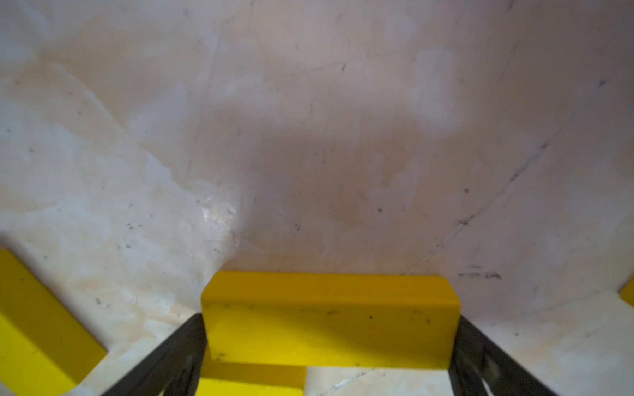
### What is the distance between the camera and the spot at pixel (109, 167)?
Approximately 8.7 centimetres

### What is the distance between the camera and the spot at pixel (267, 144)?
Approximately 8.3 centimetres

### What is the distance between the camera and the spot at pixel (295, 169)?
Approximately 8.5 centimetres

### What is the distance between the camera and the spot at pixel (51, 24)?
Approximately 7.4 centimetres

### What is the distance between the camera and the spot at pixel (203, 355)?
Approximately 9.5 centimetres

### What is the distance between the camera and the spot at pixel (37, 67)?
Approximately 7.8 centimetres

